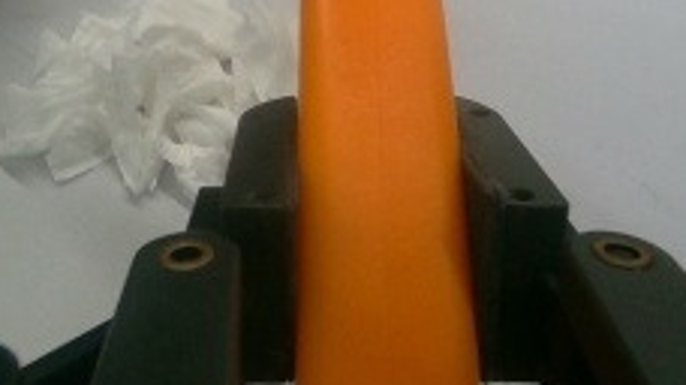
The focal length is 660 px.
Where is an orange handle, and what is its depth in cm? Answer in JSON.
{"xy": [389, 362], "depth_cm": 7.4}
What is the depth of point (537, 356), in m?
0.079
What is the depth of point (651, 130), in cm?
23.6
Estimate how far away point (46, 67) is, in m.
0.280
